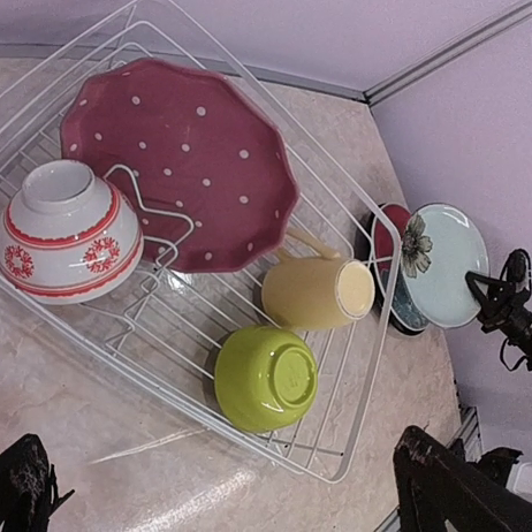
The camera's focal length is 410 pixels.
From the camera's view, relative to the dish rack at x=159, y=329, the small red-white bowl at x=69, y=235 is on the left.
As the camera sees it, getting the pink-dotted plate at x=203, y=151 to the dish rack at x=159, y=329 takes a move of 4.4 cm to the left, 14.7 cm down and 8.9 cm forward.
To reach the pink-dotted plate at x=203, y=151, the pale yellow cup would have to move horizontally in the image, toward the left.
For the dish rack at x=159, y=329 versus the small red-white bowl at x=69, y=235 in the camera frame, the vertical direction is down.
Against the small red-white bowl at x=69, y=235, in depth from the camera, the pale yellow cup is farther.
